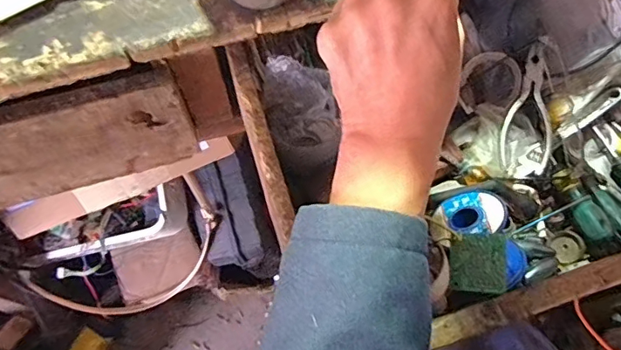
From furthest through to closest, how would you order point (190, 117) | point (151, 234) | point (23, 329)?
point (23, 329) > point (151, 234) > point (190, 117)

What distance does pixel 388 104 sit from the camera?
29.8cm

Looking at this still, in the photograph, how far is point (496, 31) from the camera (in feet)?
1.64

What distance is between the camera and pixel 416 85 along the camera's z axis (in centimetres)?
29.0

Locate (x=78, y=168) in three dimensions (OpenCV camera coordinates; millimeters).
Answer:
(-217, -7, 464)

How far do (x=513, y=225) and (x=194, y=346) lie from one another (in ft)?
2.54

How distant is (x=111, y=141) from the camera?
0.44 meters

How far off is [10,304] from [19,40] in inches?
25.57

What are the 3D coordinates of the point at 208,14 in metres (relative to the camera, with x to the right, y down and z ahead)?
(-0.069, -0.108, 0.335)

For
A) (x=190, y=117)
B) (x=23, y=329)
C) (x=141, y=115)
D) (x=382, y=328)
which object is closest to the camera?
(x=382, y=328)

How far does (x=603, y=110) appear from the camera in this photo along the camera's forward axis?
1.624 ft

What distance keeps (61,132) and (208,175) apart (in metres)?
0.41

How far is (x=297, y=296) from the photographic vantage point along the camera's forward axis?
294 mm

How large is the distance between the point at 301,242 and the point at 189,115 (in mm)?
257

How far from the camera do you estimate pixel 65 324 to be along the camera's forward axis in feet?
3.27

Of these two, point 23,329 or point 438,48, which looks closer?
point 438,48

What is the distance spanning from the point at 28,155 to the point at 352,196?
0.29 m

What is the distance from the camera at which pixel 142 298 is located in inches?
34.96

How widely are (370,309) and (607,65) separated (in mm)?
371

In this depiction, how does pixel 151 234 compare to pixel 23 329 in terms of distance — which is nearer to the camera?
pixel 151 234

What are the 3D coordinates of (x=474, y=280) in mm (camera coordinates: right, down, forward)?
(123, 79, 370)

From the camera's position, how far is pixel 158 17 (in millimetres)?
333
